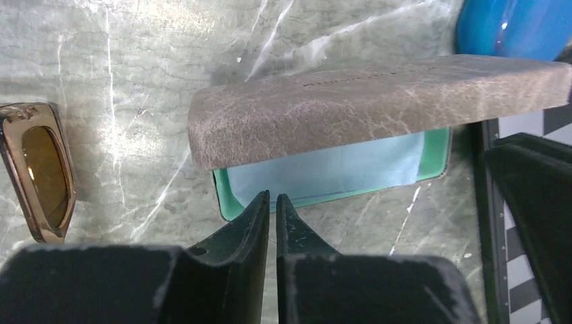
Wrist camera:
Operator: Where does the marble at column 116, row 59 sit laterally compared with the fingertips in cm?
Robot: Left 8.3 cm.
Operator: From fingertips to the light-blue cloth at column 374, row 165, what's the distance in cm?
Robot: 7.4 cm.
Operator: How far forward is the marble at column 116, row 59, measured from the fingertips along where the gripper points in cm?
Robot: 5.6 cm.
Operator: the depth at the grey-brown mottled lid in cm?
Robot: 9.5 cm.
